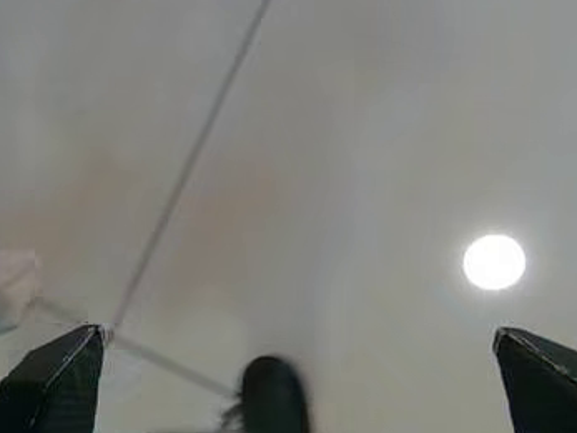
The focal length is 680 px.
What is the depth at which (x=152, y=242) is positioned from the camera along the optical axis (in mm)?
635

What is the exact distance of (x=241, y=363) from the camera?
61.1 cm

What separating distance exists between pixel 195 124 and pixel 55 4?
247 mm

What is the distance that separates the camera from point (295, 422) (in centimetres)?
59.5

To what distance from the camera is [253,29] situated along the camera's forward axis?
677mm

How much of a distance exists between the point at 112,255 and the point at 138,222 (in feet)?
0.13

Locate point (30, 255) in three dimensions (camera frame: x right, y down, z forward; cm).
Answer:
(-25.8, 3.9, 65.5)

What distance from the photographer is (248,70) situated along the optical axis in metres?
0.67

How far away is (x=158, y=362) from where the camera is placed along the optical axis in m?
0.61

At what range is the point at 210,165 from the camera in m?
0.65

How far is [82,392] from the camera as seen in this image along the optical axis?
0.10 m

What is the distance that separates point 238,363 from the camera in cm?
61.0

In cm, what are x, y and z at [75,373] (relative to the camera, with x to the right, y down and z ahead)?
(-3.1, 2.3, 9.3)

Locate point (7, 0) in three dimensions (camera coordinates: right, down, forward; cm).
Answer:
(-32.5, -24.8, 77.2)
